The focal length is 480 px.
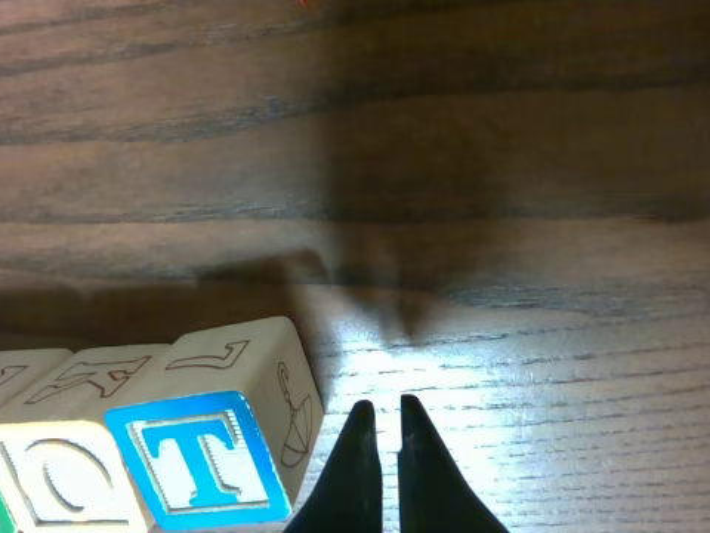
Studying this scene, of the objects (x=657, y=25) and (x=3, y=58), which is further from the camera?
(x=3, y=58)

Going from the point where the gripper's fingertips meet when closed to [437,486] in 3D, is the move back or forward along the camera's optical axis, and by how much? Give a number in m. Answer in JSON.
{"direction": "back", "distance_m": 0.032}

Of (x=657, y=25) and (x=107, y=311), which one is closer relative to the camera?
(x=657, y=25)

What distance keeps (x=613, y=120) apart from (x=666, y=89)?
0.010 meters

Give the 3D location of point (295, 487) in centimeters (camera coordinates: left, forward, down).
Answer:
(1.2, 9.6, 4.4)

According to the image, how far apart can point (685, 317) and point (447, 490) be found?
71 mm

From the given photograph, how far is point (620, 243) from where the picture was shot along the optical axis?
9.6 cm

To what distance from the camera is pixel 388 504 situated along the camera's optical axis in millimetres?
64

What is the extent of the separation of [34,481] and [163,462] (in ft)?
0.101

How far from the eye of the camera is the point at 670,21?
0.082 m

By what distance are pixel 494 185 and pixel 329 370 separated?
58 millimetres

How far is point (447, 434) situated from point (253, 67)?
9.4 cm

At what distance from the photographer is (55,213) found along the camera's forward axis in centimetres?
11.4

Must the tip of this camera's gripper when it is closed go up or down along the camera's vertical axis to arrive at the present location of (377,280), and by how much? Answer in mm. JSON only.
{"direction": "up", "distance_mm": 31}

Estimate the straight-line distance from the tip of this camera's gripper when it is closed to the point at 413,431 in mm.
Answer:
18

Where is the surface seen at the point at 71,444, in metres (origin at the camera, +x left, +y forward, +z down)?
(0.056, 0.096, 0.035)

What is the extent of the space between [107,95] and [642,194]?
0.112 m

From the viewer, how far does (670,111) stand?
0.086m

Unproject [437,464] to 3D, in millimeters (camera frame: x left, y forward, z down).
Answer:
(-12, 68, 28)

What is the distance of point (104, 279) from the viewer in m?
0.118

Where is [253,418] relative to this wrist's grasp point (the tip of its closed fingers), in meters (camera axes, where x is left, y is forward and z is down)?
(0.022, -0.008, -0.007)

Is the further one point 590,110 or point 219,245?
point 219,245

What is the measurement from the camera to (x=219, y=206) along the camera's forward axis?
0.107 meters

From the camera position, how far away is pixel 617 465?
11.3cm

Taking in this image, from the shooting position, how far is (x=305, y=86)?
0.314ft
